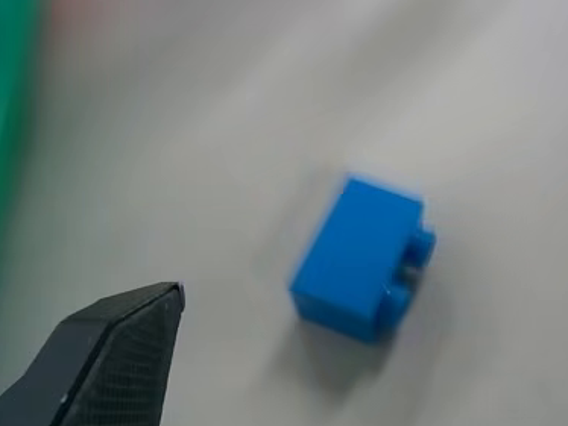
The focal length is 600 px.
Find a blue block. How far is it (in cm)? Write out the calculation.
Pixel: (354, 282)
Edges: (334, 329), (394, 192)
Apparent size = √((394 − 334)² + (329 − 192)²) = 150 px
Real size ≈ 3.5 cm
Depth = focal length × real size ÷ apparent size = 600 × 3.5 ÷ 150 = 14.0 cm
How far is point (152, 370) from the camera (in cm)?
8.6
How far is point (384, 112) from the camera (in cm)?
17.1
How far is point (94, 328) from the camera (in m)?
0.07
